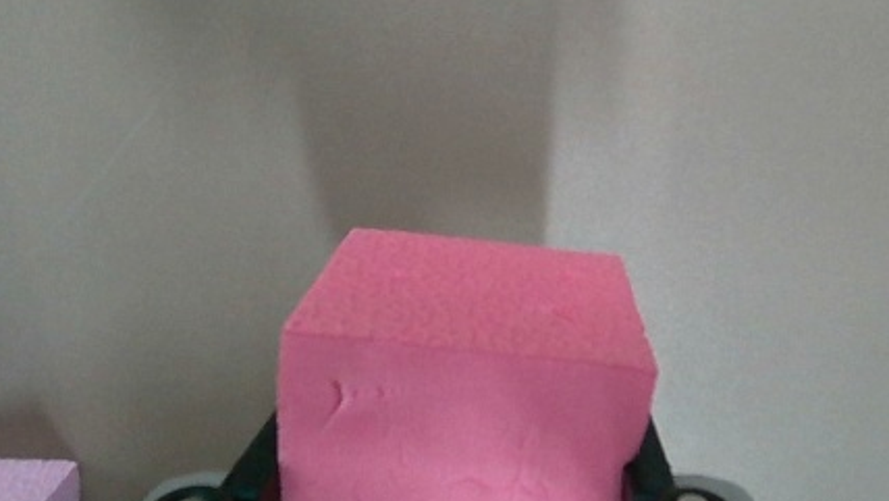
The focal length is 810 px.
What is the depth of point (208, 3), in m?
0.233
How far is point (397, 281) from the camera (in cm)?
14.2
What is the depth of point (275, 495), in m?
0.128
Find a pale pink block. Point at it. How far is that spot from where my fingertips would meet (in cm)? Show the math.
Where the fingertips would meet: pixel (462, 461), depth ≈ 16.4 cm
Pale pink block: pixel (468, 381), depth ≈ 12.2 cm
Forward = object depth − fingertip depth = 12.2 − 16.4 = -4.2 cm
Right of the fingertips ≈ 0.4 cm
Down from the fingertips ≈ -2.8 cm
Straight-line distance = √(forward² + right² + down²) = √((-4.2)² + 0.4² + (-2.8)²) = 5.1 cm
